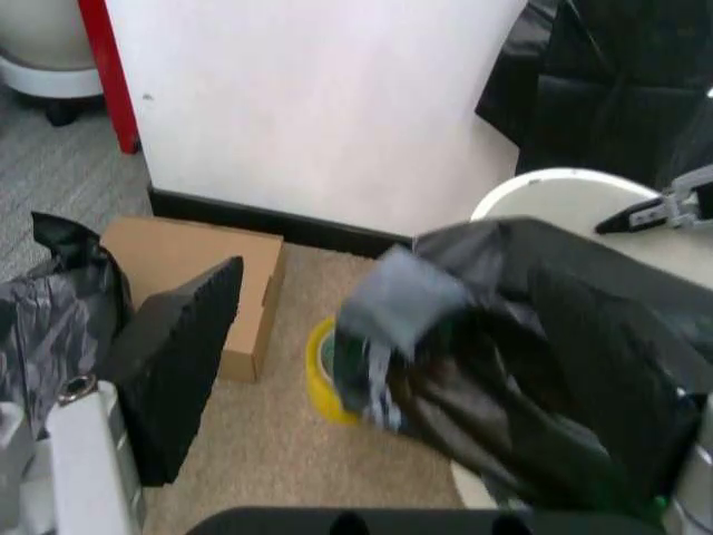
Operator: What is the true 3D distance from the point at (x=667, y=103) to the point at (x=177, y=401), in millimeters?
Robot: 594
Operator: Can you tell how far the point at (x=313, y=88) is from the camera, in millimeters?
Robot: 562
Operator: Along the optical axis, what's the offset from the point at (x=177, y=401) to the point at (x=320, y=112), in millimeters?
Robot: 493
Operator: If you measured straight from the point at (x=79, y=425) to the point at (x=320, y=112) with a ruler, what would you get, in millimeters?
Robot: 555
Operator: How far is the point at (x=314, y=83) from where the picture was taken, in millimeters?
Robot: 556
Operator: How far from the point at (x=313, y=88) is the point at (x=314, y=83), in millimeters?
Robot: 8
